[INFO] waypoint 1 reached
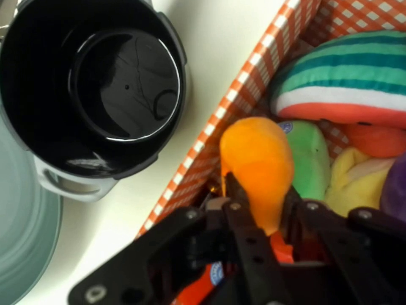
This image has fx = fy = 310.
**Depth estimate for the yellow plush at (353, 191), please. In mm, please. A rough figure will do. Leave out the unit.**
218

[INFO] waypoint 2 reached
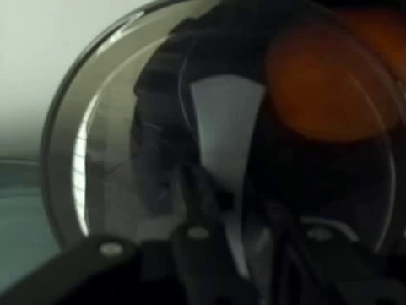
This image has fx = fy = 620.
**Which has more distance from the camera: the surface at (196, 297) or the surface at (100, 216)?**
surface at (100, 216)

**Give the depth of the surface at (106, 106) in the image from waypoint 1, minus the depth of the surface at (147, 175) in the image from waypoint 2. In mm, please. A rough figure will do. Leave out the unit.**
62

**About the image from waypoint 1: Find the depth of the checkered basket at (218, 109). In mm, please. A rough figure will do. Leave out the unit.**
164

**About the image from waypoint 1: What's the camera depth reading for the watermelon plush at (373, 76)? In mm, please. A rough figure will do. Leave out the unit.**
164

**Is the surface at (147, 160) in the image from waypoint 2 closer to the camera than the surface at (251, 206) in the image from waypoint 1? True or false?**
False

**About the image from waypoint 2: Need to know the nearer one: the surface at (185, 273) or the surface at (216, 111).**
surface at (185, 273)

